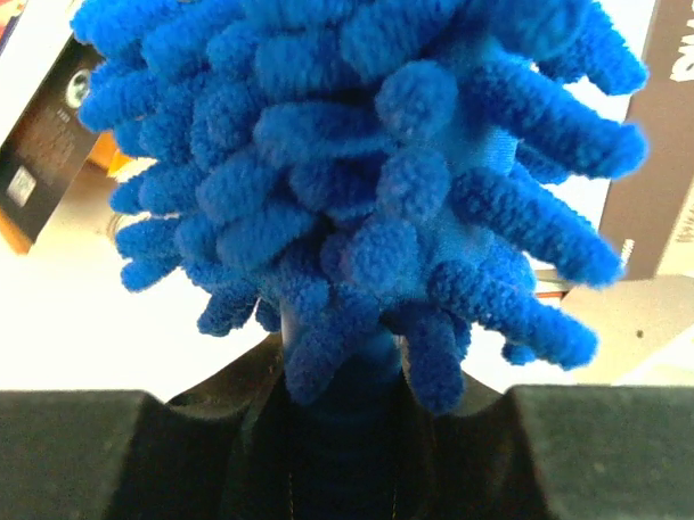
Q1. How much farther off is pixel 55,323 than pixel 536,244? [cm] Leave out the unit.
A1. 43.6

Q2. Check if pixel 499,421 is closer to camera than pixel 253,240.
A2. Yep

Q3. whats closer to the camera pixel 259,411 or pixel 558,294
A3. pixel 259,411

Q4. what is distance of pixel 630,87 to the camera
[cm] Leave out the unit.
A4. 6.3

